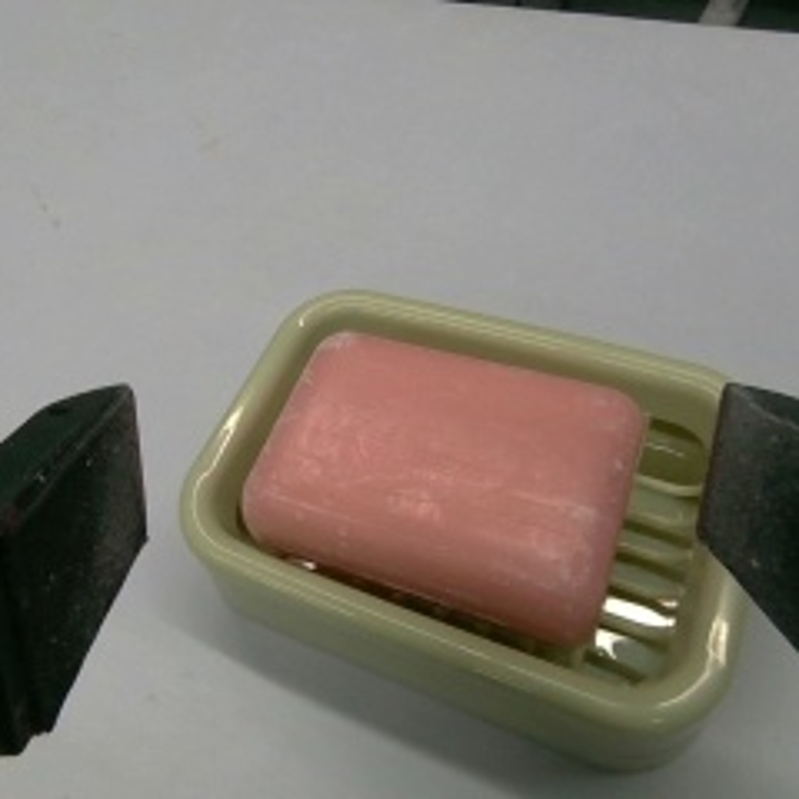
Q: If this photo were rotated 90 degrees counterclockwise, would the pale green dish @ [610, 700] end up nearer the top or bottom?
A: top
Q: The pale green dish @ [610, 700] would fall on which page of a book spread, left or right, if the image is printed as-is?
A: right
